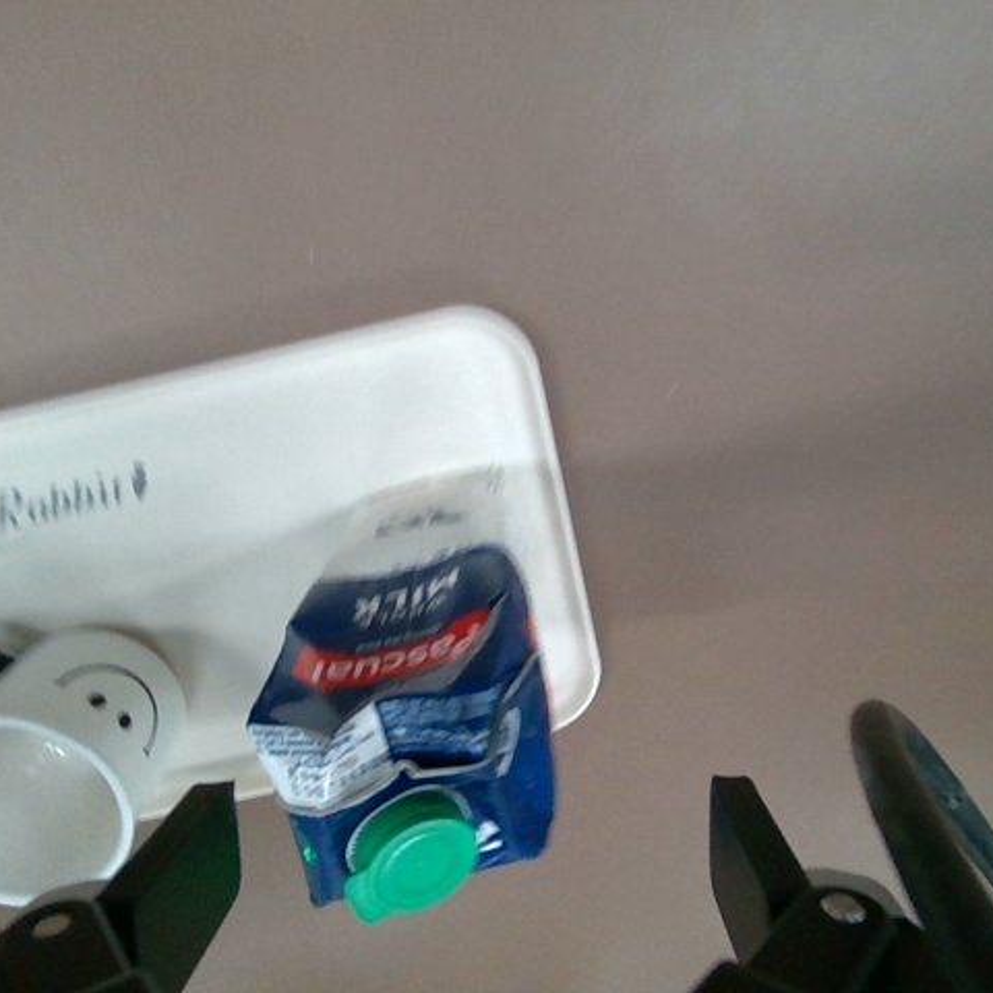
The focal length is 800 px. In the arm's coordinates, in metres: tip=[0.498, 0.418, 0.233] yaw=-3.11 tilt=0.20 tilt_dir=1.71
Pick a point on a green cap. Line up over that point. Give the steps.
Green cap: pixel (412, 857)
Spot straight below the gripper: (487, 478)
Gap right in the image ≈ -0.016 m
Gap up in the image ≈ -0.036 m
Image right, in the arm's axes = (cos(yaw), sin(yaw)) = (cos(-3.11), sin(-3.11)) = (-1.000, -0.032)
Image up, in the arm's axes = (-sin(yaw), cos(yaw)) = (0.032, -1.000)
Move = gap right · image right + gap up · image up = -0.016 · (-1.000, -0.032) + (-0.036) · (0.032, -1.000) = (0.015, 0.037) m
New position = tip + move = (0.498, 0.418) + (0.015, 0.037) = (0.513, 0.455) m
Length of the move = √(0.015² + 0.037²) = 0.040 m
Lined up already (within 0.02 m)? 0.040 ≥ 0.02, so no
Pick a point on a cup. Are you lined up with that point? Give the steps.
Cup: pixel (17, 795)
Spot straight below the gripper: (487, 478)
Gap right in the image ≈ -0.214 m
Gap up in the image ≈ -0.126 m
Image right, in the arm's axes = (cos(yaw), sin(yaw)) = (cos(-3.11), sin(-3.11)) = (-1.000, -0.032)
Image up, in the arm's axes = (-sin(yaw), cos(yaw)) = (0.032, -1.000)
Move = gap right · image right + gap up · image up = -0.214 · (-1.000, -0.032) + (-0.126) · (0.032, -1.000) = (0.210, 0.133) m
New position = tip + move = (0.498, 0.418) + (0.210, 0.133) = (0.708, 0.551) m
Length of the move = √(0.210² + 0.133²) = 0.249 m
Lined up (within 0.02 m)? 0.249 ≥ 0.02, so no
